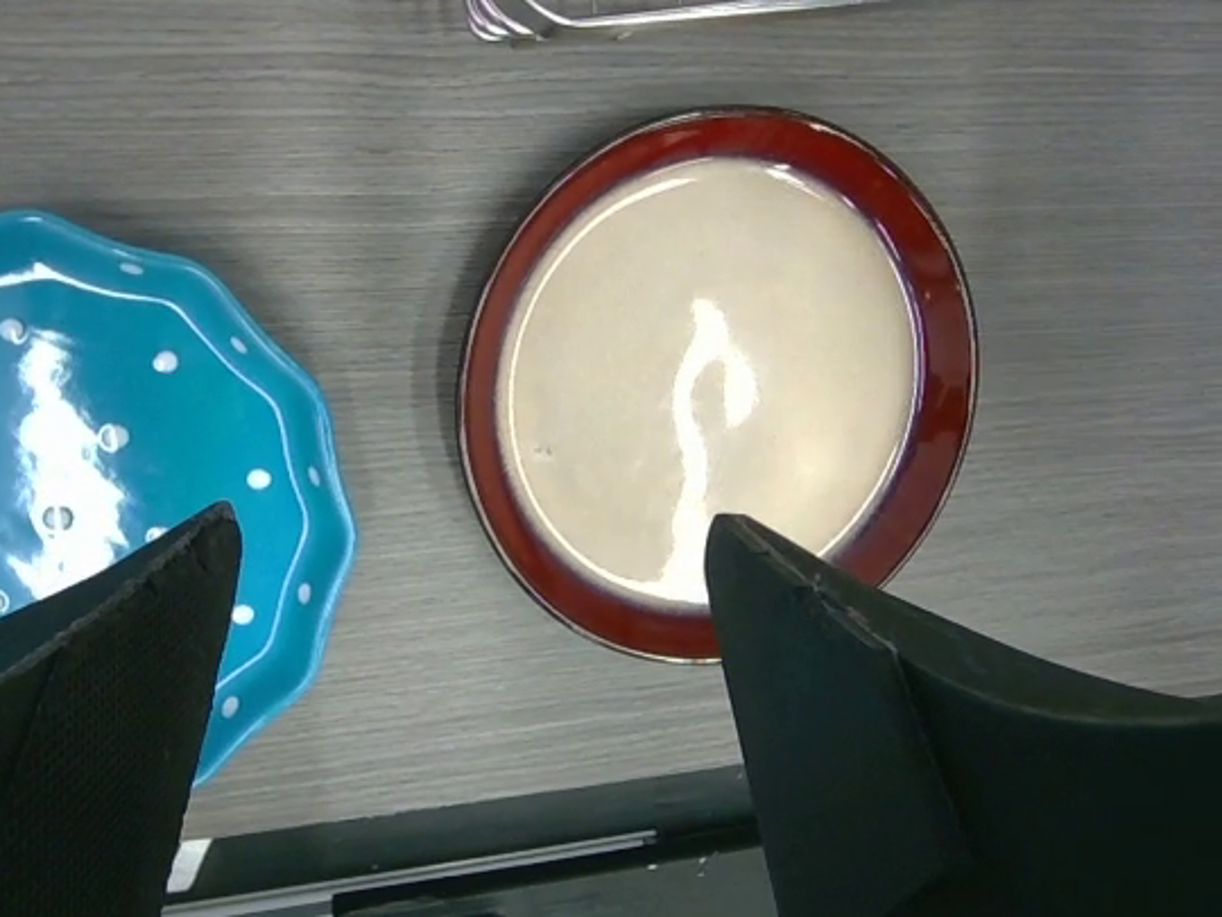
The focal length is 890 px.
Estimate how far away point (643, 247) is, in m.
0.319
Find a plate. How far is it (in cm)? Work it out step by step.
Location: (720, 324)
Edges: (469, 486), (959, 267)
Span in pixels = sqrt((959 - 469)**2 + (486 - 267)**2) = 537 px
Physical span ~ 20.1 cm
Depth = focal length * physical span / span in pixels = 890 * 20.1 / 537 = 33.3 cm
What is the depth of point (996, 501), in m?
0.375
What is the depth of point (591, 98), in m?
0.309
